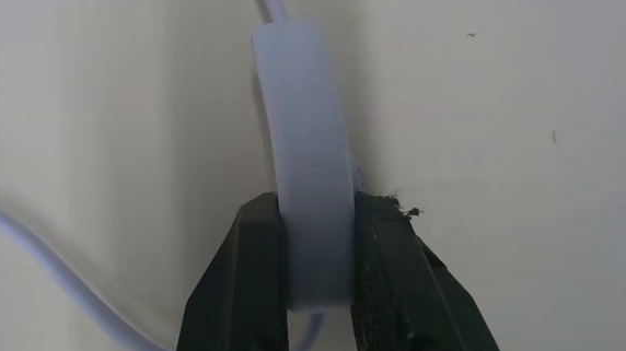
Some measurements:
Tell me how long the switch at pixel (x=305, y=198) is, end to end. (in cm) About 5.6 cm
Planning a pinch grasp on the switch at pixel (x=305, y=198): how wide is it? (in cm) About 1.5 cm
